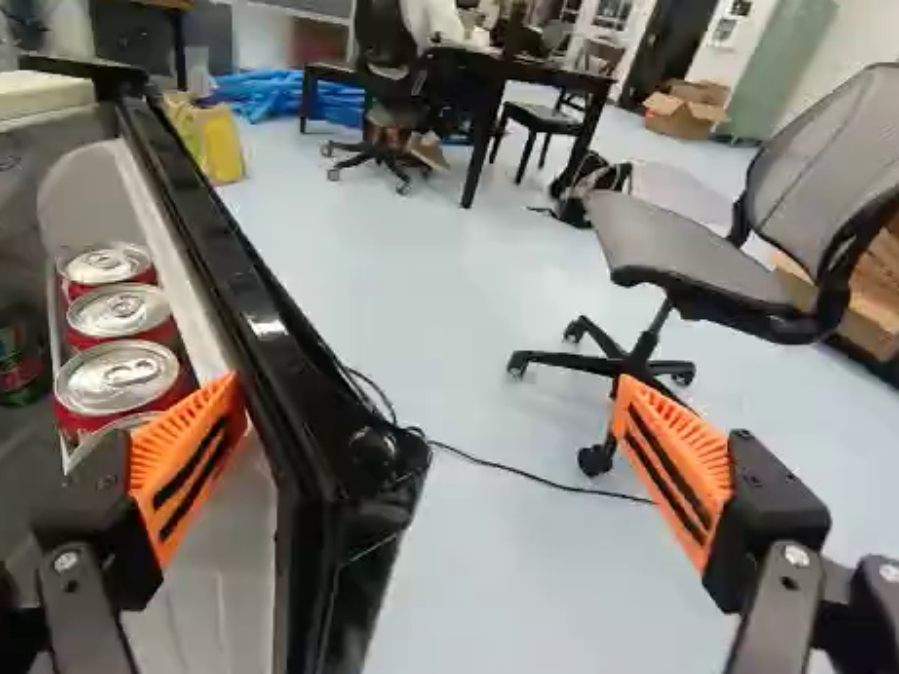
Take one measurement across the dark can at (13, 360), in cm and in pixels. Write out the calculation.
Actual span ≈ 11.7 cm
Edges: (1, 308), (23, 403)
Span in pixels = √((23 − 1)² + (403 − 308)²) = 98 px
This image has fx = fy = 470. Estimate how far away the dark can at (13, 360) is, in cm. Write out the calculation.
Distance = focal length × actual span / span in pixels = 470 × 11.7 / 98 = 56.1 cm
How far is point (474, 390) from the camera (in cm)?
136.0
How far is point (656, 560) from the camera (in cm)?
101.7
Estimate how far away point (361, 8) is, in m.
2.298
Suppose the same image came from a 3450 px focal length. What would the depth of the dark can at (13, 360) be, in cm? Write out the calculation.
Distance = focal length × actual span / span in pixels = 3450 × 11.7 / 98 = 411.9 cm
